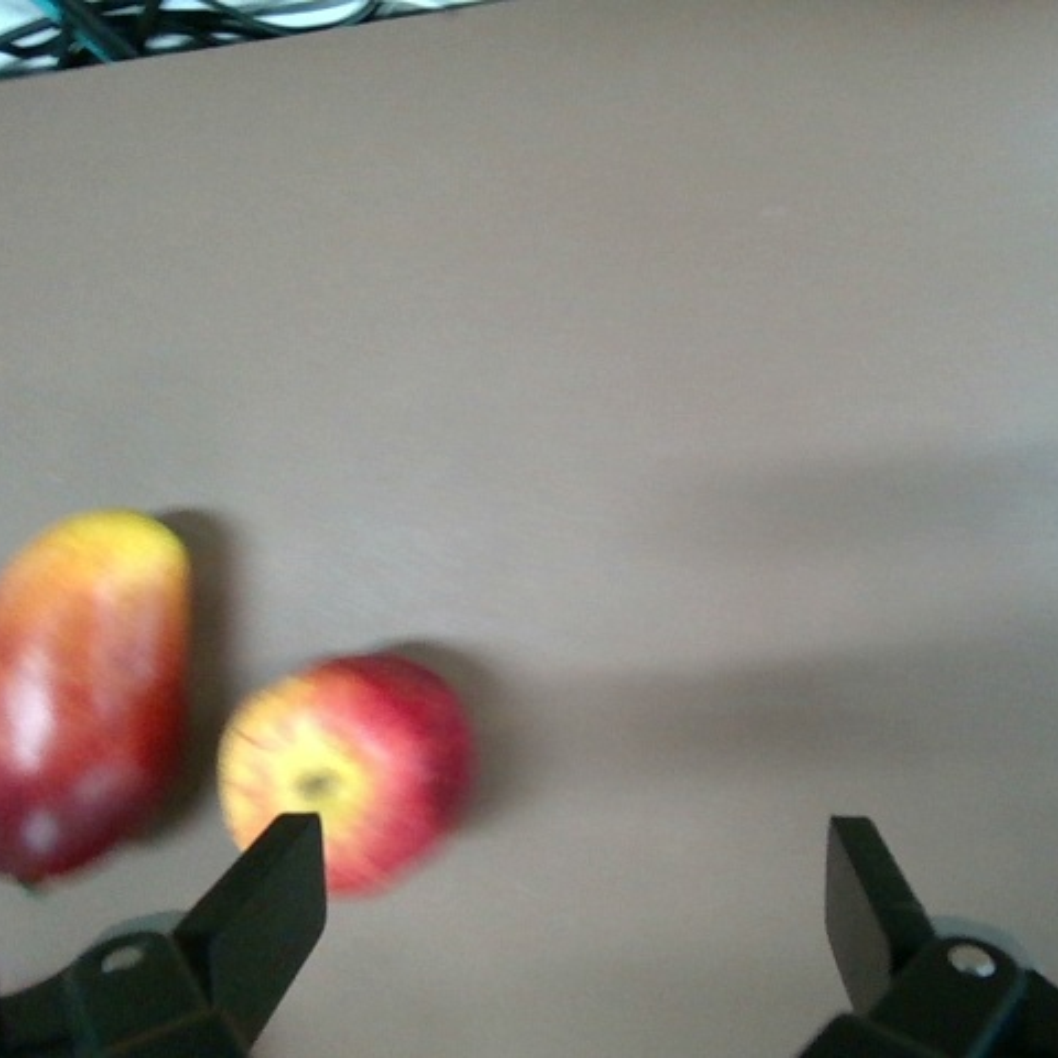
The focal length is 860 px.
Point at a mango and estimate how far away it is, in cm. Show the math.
Pixel: (69, 691)
Endpoints: (63, 875), (75, 516)
Span in pixels = sqrt((75 - 63)^2 + (875 - 516)^2) = 359 px
Actual span: about 11.2 cm
Distance = focal length * actual span / span in pixels = 860 * 11.2 / 359 = 26.8 cm
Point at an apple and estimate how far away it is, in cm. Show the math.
Pixel: (347, 768)
Endpoints: (236, 711), (457, 816)
Span in pixels = sqrt((457 - 236)^2 + (816 - 711)^2) = 245 px
Actual span: about 7.1 cm
Distance = focal length * actual span / span in pixels = 860 * 7.1 / 245 = 24.9 cm
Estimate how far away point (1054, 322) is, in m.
0.294
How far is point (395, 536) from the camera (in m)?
0.302
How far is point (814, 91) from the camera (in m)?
0.298
